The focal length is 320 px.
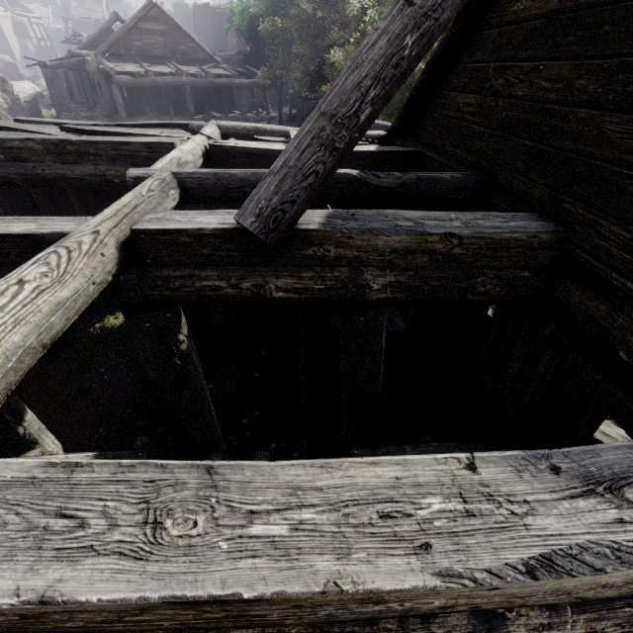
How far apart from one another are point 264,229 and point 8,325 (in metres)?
1.67

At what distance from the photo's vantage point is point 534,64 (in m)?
3.51

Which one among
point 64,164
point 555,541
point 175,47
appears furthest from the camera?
point 175,47

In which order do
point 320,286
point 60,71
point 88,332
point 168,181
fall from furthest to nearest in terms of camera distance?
point 60,71, point 88,332, point 168,181, point 320,286

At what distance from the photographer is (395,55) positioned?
2514 millimetres

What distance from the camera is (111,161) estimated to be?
585 cm

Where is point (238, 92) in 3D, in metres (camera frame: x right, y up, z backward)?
(-5.99, 17.30, -24.44)

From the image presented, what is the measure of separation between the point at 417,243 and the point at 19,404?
5.29 metres

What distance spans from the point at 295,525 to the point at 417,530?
408 millimetres

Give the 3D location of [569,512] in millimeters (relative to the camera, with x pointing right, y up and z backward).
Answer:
(897, -697, -1123)

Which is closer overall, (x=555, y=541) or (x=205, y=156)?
(x=555, y=541)

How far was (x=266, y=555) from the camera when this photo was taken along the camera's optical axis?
38.0 inches

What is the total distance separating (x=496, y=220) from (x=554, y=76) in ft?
5.27

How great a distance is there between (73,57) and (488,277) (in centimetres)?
3332

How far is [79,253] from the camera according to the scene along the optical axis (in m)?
2.30

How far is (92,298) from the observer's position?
232cm

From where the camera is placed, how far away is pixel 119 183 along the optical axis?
6.07 metres

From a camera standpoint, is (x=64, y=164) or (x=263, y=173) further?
(x=64, y=164)

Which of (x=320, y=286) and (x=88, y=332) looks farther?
(x=88, y=332)

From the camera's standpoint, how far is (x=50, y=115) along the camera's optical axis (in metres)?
29.0

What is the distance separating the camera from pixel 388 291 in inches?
125

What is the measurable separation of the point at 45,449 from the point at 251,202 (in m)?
4.75

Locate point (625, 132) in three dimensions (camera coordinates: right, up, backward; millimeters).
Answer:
(2491, 1487, -2551)
